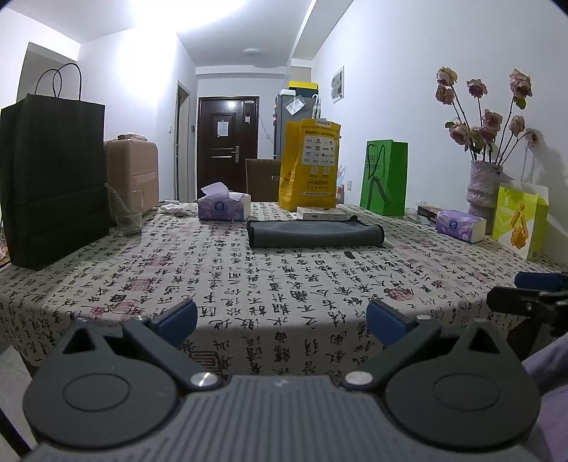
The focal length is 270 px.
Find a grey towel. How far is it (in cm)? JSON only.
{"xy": [354, 230], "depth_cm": 56.3}
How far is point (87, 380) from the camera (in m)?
0.05
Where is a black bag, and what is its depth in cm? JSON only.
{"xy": [62, 151], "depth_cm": 36.1}
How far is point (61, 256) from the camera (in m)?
0.39
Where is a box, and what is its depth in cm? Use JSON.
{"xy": [383, 191], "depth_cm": 87.6}
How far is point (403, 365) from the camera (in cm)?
6.4
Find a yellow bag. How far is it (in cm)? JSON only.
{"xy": [308, 170], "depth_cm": 82.3}
